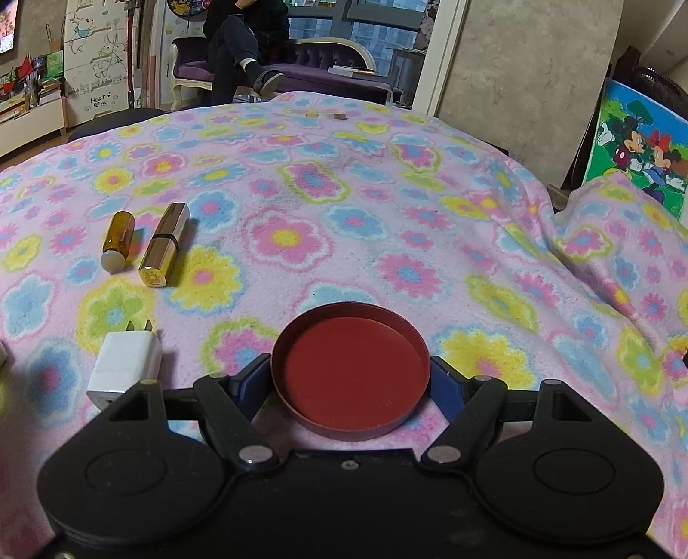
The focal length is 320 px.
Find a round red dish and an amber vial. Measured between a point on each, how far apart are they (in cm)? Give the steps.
Round red dish: at (351, 379), depth ≈ 13.2 cm
Amber vial: at (118, 240), depth ≈ 18.5 cm
Offset across the image ≈ 18.2 cm
Depth offset = 18.5 − 13.2 = 5.3 cm
Distance = √(offset across the image² + depth offset²) = √(18.2² + 5.3²) = 19.0 cm
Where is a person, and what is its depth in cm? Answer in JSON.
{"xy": [241, 47], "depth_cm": 107.1}
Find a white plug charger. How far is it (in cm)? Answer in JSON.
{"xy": [125, 369], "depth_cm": 11.8}
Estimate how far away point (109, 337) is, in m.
0.131
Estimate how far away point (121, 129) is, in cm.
43.5
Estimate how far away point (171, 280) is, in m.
0.191
